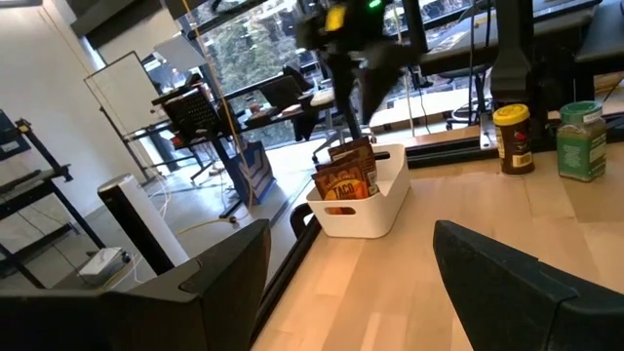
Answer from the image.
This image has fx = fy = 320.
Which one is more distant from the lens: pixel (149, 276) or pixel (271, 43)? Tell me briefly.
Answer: That would be pixel (271, 43).
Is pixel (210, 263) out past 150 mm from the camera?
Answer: no
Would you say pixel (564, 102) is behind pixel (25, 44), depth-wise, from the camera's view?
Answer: no
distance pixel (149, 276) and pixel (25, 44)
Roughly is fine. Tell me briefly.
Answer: ~3065 mm
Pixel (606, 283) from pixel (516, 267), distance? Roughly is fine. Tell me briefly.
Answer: About 364 mm.
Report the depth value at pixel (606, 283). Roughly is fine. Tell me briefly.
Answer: Approximately 317 mm.
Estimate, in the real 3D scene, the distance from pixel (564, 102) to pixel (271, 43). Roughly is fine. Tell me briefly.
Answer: About 3088 mm.
